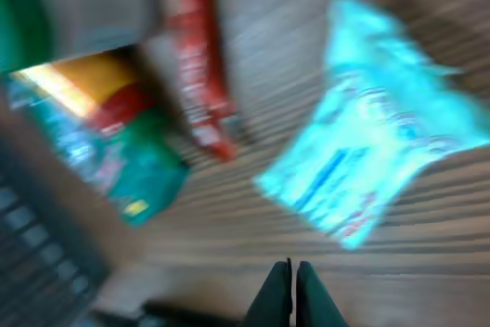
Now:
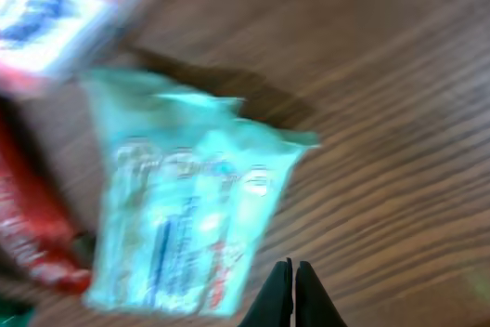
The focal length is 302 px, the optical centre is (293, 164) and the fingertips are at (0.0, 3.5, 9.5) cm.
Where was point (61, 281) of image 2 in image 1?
[212, 146]
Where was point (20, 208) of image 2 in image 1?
[206, 78]
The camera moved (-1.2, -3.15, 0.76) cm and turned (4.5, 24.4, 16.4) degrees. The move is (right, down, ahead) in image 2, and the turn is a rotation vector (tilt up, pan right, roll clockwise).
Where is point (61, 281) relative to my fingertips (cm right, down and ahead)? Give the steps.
In image 1: (212, 146)
Lens distortion: small
Corrected for the turn = (212, 146) rotated by (-4.5, -24.4, -16.4) degrees = (48, 220)
Disparity in y = 220 - 281 = -61 px
Pixels from centre = 220 - 164 = 56 px
Depth = (focal length * move down - pixels from centre * move ahead) / disparity = (302 * (-3.15) - 56 * 0.76) / (-61) = (-951.3 - 42.56) / (-61) = -993.86 / (-61) = 16.3 cm
Right of the camera ~ -12.7 cm
Down from the camera ~ 6.4 cm
From the fingertips = (right, down, depth) - fingertips = (-12.7, 6.4, 16.3) - (0.0, 3.5, 9.5) = (-12.7, 2.9, 6.8) cm
Between the fingers? no
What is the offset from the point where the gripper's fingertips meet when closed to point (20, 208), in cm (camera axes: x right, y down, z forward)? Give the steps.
In image 1: (206, 78)
Lens distortion: small
Corrected for the turn = (206, 78) rotated by (-4.5, -24.4, -16.4) degrees = (15, 140)
Disparity in y = 140 - 208 = -68 px
Pixels from centre = 140 - 164 = -24 px
Depth = (focal length * move down - pixels from centre * move ahead) / disparity = (302 * (-3.15) - (-24) * 0.76) / (-68) = (-951.3 - (-18.24)) / (-68) = -933.06 / (-68) = 13.7 cm
Right of the camera = (x - centre x) * depth / focal length = (20 - 293) * 13.7 / 302 = -12.4 cm
Down from the camera = (y - centre y) * depth / focal length = (208 - 164) * 13.7 / 302 = 2.0 cm
From the fingertips = (right, down, depth) - fingertips = (-12.4, 2.0, 13.7) - (0.0, 3.5, 9.5) = (-12.4, -1.5, 4.2) cm
Between the fingers? no
